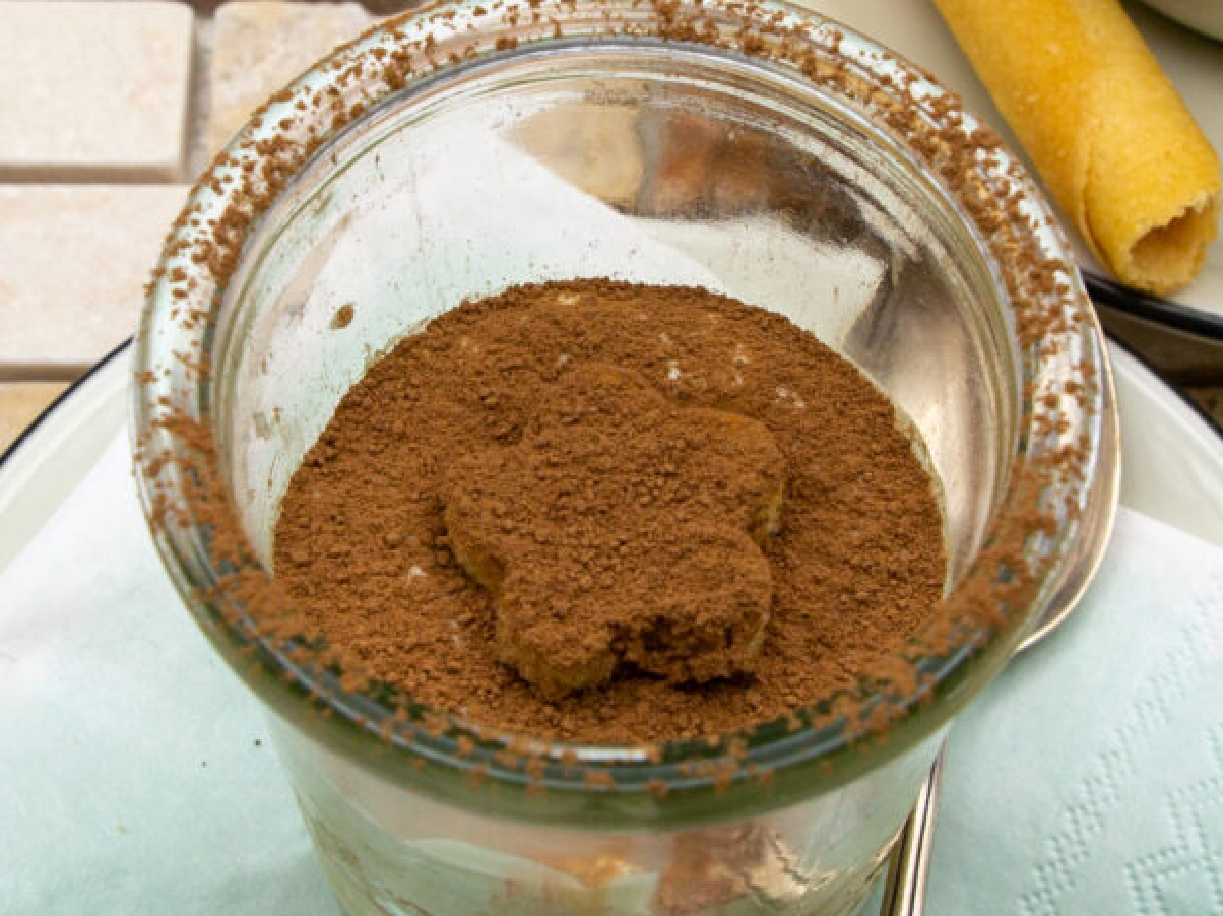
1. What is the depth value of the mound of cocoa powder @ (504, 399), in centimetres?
29.1 centimetres
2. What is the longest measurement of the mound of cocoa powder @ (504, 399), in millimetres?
59 millimetres
